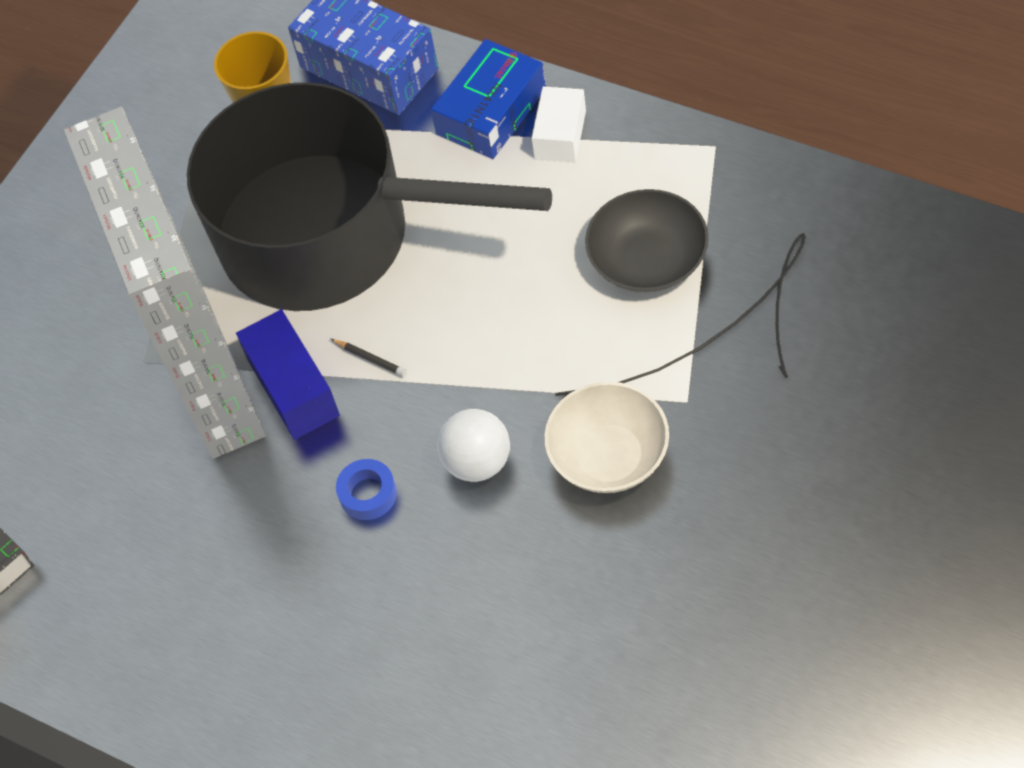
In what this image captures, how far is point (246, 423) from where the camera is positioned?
172.5 centimetres

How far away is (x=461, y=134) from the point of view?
6.205 ft

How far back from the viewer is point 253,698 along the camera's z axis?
162.2 centimetres

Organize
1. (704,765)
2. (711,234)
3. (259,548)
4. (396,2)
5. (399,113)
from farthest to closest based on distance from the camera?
1. (396,2)
2. (399,113)
3. (711,234)
4. (259,548)
5. (704,765)

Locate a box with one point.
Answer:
[488,98]

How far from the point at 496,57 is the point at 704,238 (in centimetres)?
31.0

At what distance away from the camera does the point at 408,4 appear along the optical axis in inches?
113.63

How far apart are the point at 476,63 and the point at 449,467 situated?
0.472 meters

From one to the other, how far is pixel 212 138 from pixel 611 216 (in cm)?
40.3

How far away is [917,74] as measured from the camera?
8.898 feet

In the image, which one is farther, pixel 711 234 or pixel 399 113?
pixel 399 113

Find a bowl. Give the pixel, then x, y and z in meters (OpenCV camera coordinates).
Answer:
(606,437), at (0.088, 0.050, 1.714)

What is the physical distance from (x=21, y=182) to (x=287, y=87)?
330 millimetres

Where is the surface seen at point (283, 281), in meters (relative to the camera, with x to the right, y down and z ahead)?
(-0.221, -0.099, 1.778)

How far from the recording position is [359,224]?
5.725 feet

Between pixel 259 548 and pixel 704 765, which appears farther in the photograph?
pixel 259 548

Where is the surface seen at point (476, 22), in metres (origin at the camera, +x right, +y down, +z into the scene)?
(-0.055, -0.561, 2.853)

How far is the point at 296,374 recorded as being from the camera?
172.8 centimetres

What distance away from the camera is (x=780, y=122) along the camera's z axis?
8.835 ft
